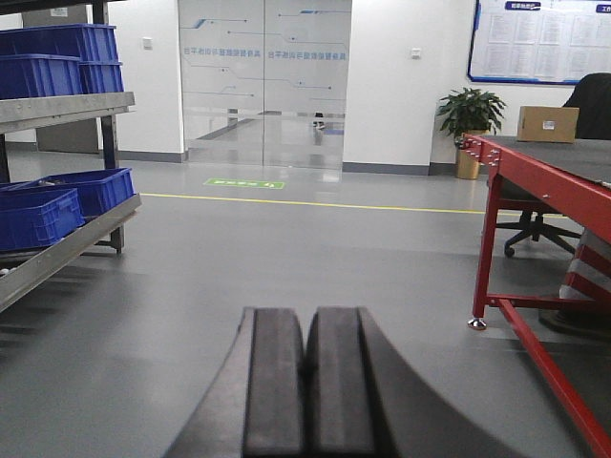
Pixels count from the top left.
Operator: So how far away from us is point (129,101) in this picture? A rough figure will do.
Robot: 8 ft
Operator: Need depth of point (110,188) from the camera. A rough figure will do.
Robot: 8 ft
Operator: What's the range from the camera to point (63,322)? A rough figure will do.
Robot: 6 ft
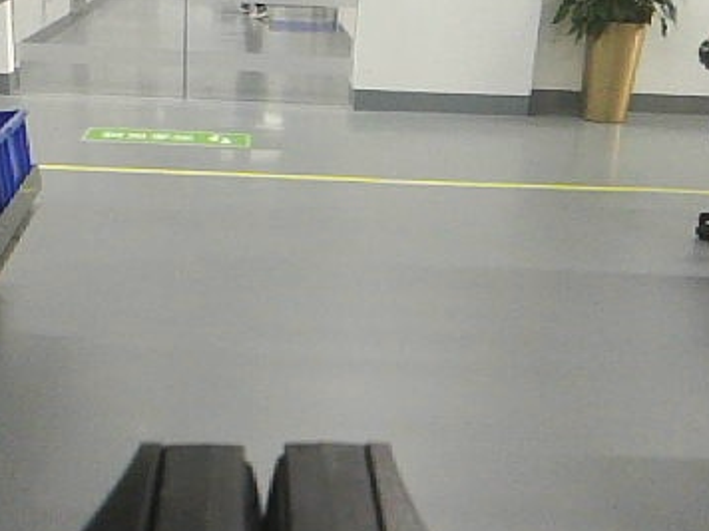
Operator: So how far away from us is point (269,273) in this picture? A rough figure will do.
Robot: 9 ft
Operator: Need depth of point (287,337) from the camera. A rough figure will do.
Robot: 8 ft
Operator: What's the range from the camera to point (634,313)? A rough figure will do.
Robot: 9 ft
